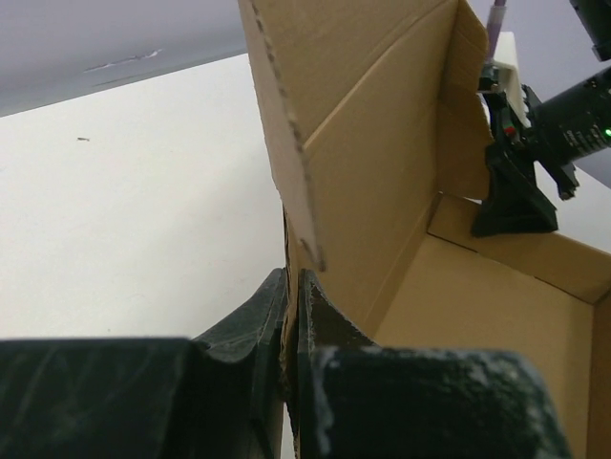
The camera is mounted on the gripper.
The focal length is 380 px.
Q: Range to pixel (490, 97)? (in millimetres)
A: About 294 mm
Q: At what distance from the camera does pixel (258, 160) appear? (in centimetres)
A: About 44.3 cm
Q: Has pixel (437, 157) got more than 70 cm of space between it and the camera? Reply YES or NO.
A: NO
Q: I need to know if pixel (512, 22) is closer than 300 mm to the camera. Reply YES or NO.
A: NO
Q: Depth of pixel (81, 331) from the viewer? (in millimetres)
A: About 289 mm
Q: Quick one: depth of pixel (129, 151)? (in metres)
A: About 0.409 m
